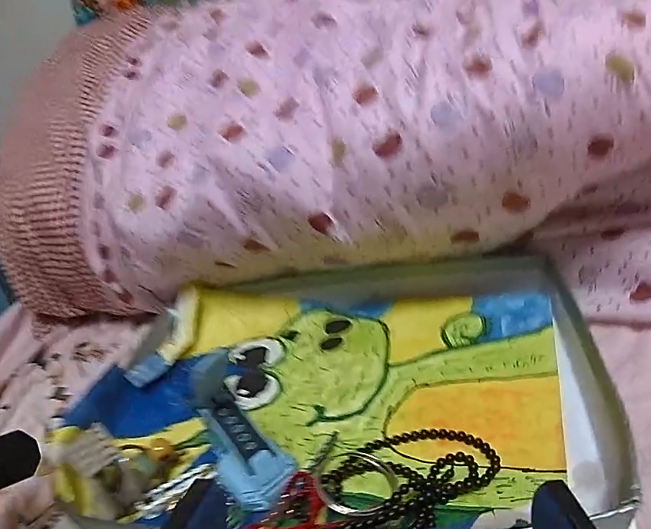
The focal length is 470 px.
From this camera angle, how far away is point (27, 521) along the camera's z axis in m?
0.269

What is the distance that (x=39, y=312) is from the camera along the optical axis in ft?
1.659

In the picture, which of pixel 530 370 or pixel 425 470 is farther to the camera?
pixel 530 370

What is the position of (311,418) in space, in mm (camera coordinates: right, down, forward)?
(-11, 103, 306)

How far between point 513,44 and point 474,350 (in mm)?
218

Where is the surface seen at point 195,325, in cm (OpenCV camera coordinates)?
(-12.0, 5.2, 42.2)

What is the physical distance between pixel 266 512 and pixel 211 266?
0.223m

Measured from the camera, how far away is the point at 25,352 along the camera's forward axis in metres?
0.492

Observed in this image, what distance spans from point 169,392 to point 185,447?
0.233 feet

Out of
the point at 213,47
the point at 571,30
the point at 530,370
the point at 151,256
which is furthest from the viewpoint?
the point at 213,47

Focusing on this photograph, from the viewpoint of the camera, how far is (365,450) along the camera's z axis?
0.885ft

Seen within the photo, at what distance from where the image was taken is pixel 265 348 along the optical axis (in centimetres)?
39.2

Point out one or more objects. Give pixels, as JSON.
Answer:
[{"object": "red cord", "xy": [289, 510]}]

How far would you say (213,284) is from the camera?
429 mm

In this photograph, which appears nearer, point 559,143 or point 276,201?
point 559,143

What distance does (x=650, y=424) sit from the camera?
8.84 inches

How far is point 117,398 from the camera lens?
33.4cm

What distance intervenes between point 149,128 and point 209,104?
68mm
